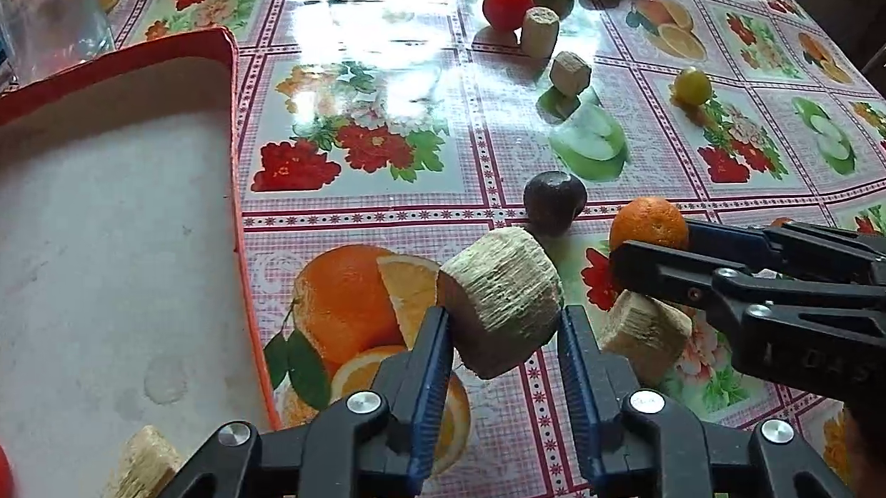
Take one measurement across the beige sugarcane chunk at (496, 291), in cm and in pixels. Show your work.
True size ≈ 3.3 cm
Edge pixels: (472, 245), (530, 355)
Size in the image = √((530 − 472)² + (355 − 245)²) = 124 px
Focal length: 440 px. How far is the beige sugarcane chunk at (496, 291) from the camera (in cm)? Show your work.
Depth = focal length × true size / size in the image = 440 × 3.3 / 124 = 11.7 cm
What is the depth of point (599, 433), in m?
0.072
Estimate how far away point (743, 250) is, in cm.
17.0
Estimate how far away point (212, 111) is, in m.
0.185
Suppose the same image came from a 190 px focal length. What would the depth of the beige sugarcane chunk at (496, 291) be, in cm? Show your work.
Depth = focal length × true size / size in the image = 190 × 3.3 / 124 = 5.1 cm
